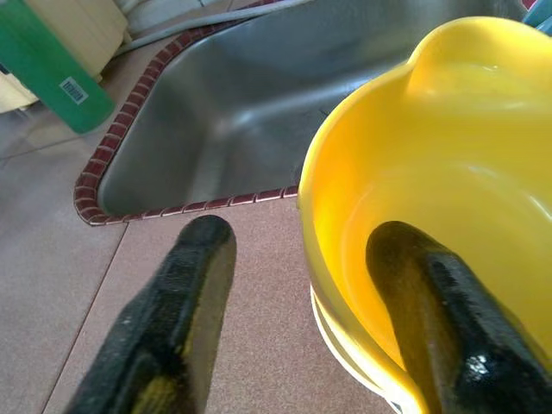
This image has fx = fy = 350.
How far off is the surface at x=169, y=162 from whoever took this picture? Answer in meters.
Maybe 0.445 m.
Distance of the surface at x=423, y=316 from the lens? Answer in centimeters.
7.2 cm from the camera.
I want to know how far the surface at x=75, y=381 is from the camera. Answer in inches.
Looks like 8.0 in.
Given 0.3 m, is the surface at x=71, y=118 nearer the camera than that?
No.
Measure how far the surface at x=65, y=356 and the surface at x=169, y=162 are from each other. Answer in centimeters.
Approximately 27.3 cm.
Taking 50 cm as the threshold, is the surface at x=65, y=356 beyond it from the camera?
No.
